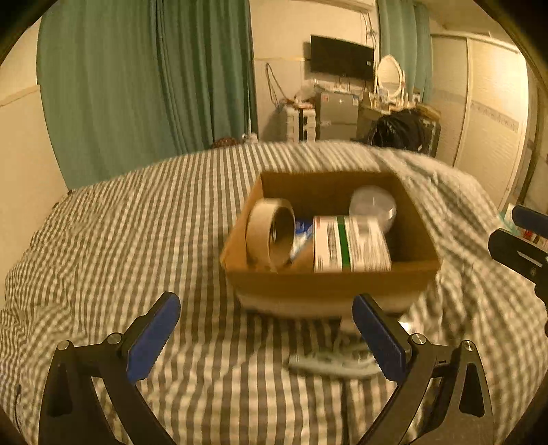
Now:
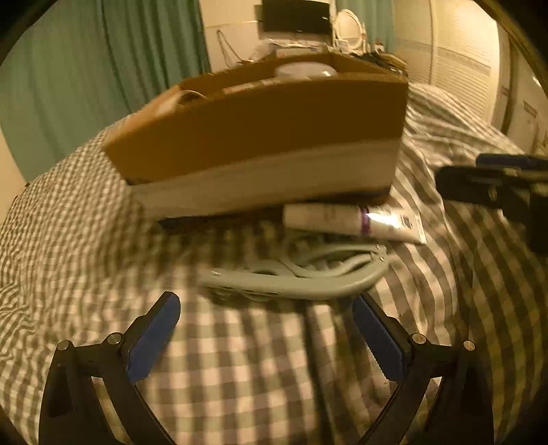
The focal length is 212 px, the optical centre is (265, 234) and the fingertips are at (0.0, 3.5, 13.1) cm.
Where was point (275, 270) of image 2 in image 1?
[331, 357]
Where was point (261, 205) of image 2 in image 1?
[327, 317]
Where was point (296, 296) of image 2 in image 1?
[341, 375]
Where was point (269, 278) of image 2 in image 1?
[330, 367]
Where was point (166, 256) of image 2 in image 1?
[253, 337]
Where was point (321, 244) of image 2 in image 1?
[358, 342]
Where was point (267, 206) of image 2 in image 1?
[330, 318]
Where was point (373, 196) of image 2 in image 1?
[398, 314]
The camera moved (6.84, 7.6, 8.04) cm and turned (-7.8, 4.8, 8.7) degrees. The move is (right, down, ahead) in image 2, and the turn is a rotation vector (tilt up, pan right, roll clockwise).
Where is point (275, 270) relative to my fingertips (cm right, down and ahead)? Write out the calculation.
Same point in image 1: (331, 357)
Lens distortion: too large to triangulate
Depth: about 13.2 cm
Right of the camera = (x - centre x) * depth / focal length = (275 - 265) * 13.2 / 212 = 0.6 cm
Down from the camera = (y - centre y) * depth / focal length = (270 - 234) * 13.2 / 212 = 2.2 cm
From the fingertips = (right, down, depth) - fingertips = (0.6, 2.2, 13.2) - (0.0, 3.5, 13.1) = (0.6, -1.3, 0.1) cm
Would closing now pinch that exact spot? maybe
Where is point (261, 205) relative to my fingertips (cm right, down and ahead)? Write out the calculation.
Same point in image 1: (327, 317)
Lens distortion: too large to triangulate
Depth: about 13.7 cm
Right of the camera = (x - centre x) * depth / focal length = (261 - 265) * 13.7 / 212 = -0.3 cm
Down from the camera = (y - centre y) * depth / focal length = (205 - 234) * 13.7 / 212 = -1.9 cm
From the fingertips = (right, down, depth) - fingertips = (-0.3, -1.9, 13.7) - (0.0, 3.5, 13.1) = (-0.3, -5.4, 0.6) cm
Would closing now pinch that exact spot? no
